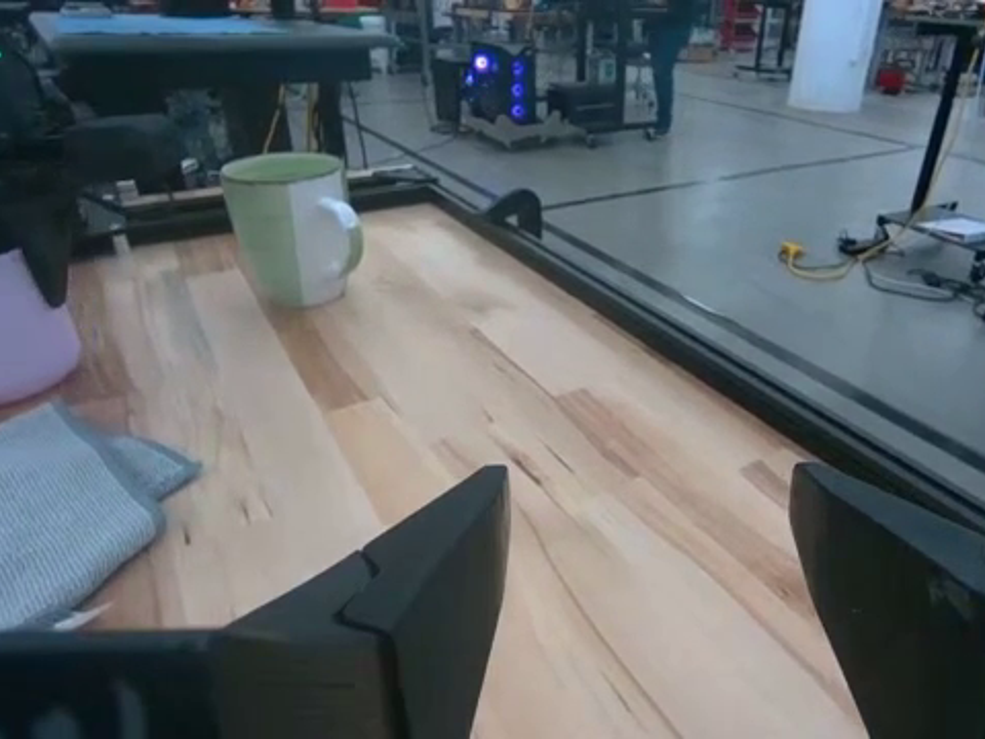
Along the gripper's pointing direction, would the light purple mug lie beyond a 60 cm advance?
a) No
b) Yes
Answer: a
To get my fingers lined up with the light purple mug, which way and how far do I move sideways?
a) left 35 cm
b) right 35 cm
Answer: a
